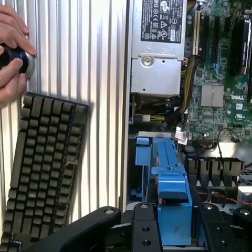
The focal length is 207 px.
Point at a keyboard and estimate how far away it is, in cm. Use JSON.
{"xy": [40, 168], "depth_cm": 40.9}
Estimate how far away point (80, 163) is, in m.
0.444
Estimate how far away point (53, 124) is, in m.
0.402
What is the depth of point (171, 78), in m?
0.265
